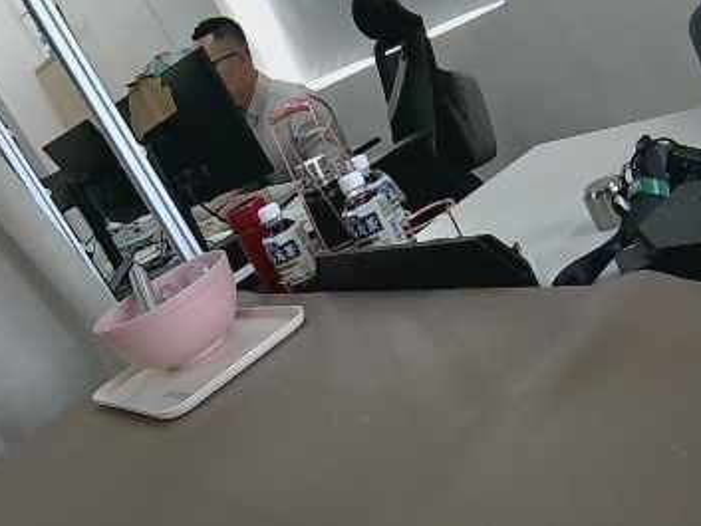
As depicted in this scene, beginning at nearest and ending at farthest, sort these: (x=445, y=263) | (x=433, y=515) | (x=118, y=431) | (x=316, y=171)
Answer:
1. (x=433, y=515)
2. (x=445, y=263)
3. (x=118, y=431)
4. (x=316, y=171)

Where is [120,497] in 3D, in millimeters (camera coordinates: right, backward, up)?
(-224, -878, -228)

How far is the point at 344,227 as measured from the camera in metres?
1.211

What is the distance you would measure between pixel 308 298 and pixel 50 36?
1.744 ft

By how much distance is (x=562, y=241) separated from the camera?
4.004 feet

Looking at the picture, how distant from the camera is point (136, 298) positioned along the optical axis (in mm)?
1252

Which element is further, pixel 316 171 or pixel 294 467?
pixel 316 171

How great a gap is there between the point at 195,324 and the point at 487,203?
2.063 ft

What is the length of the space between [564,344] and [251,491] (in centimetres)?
27.7

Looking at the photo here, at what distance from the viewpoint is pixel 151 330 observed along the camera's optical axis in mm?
1112

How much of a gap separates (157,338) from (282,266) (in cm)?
22.5

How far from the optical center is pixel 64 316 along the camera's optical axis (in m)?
1.886

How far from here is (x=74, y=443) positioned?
44.12 inches

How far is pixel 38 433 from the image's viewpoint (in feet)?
4.082

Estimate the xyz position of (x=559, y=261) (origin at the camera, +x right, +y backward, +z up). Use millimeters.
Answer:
(262, -1162, 2)

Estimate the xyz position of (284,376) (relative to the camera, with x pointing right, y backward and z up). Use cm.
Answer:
(-6.9, -95.8, -11.9)

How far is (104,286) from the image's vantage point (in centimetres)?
190.5

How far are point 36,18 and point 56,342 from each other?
78.0 cm

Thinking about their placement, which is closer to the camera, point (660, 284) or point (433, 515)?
point (433, 515)

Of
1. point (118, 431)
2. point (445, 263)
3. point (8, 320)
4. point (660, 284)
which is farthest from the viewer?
point (8, 320)

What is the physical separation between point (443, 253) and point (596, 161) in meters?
0.623

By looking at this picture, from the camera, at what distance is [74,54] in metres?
1.324

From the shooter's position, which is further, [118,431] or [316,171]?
[316,171]
